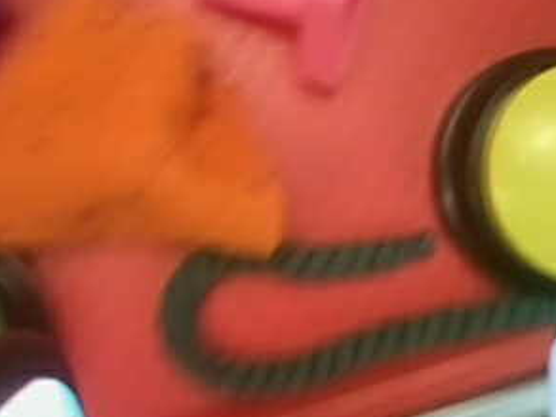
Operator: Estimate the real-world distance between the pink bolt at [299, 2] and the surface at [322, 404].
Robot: Best guess: 13.6 centimetres.
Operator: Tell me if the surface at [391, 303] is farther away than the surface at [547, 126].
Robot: yes
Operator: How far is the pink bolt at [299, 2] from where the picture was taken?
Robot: The depth is 20.4 centimetres.
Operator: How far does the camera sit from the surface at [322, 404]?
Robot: Roughly 21.8 centimetres.
